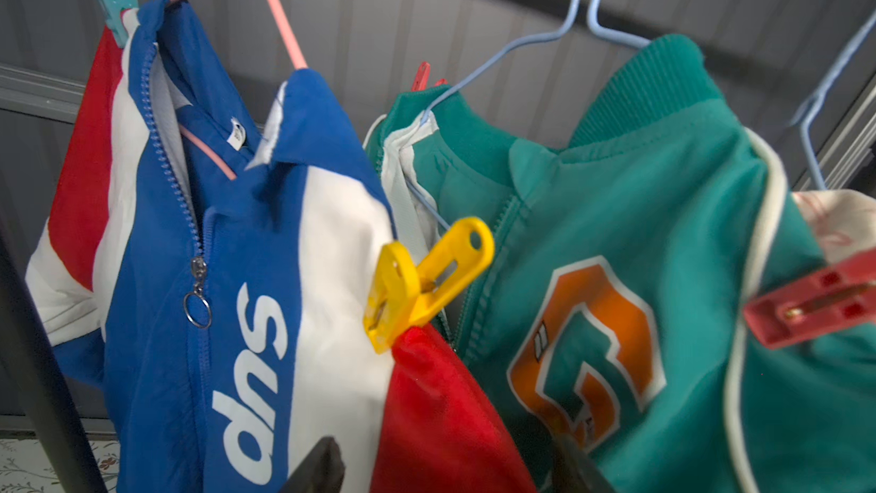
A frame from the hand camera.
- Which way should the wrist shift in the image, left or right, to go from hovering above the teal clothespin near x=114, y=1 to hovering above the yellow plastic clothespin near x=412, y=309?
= right
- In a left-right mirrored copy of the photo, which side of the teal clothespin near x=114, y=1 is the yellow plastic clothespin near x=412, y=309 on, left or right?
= left
